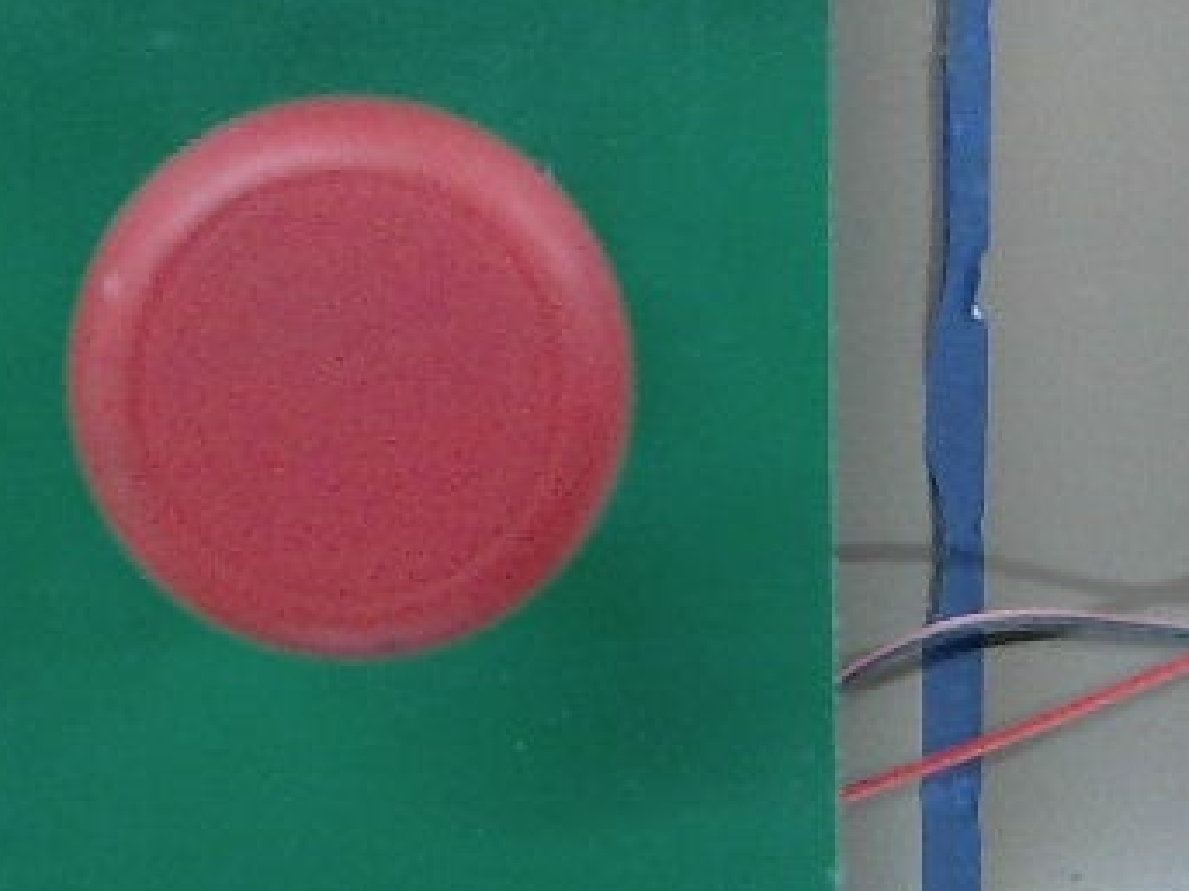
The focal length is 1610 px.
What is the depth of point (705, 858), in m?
0.191
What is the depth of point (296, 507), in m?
0.161
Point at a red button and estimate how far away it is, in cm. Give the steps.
Position in the image: (351, 358)
Endpoints: (71, 376), (629, 376)
Size in pixels = 629 - 71 = 558 px
Real size: about 5.8 cm
Depth = focal length * real size / size in pixels = 1610 * 5.8 / 558 = 16.7 cm
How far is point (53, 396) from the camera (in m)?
0.180
